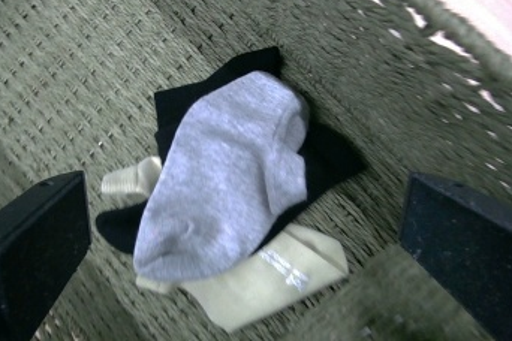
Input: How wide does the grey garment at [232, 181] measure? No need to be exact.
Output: about 64 millimetres
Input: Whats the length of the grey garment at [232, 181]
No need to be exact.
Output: about 119 millimetres
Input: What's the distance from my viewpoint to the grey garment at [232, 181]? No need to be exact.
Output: about 177 millimetres
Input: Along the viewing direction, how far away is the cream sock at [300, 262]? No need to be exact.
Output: about 195 millimetres
